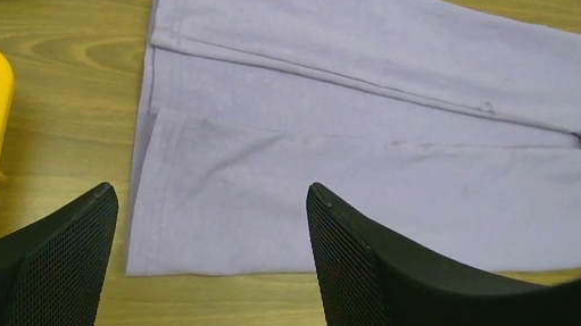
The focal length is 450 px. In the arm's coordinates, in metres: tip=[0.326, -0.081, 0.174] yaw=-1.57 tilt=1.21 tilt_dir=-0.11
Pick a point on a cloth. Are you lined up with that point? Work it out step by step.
Cloth: pixel (289, 69)
Going straight down, the gripper lands at: (153, 237)
Offset right in the picture ≈ 0.100 m
Offset up in the picture ≈ 0.133 m
Picture right, in the arm's axes = (cos(yaw), sin(yaw)) = (cos(-1.57), sin(-1.57)) = (0.001, -1.000)
Picture up, in the arm's axes = (-sin(yaw), cos(yaw)) = (1.000, 0.001)
Move = offset right × picture right + offset up × picture up = 0.100 × (0.001, -1.000) + 0.133 × (1.000, 0.001) = (0.133, -0.100) m
Goal = tip + move = (0.326, -0.081) + (0.133, -0.100) = (0.459, -0.181) m
Length of the move = √(0.133² + (-0.100)²) = 0.166 m
Lined up (within 0.02 m)? 0.166 ≥ 0.02, so no
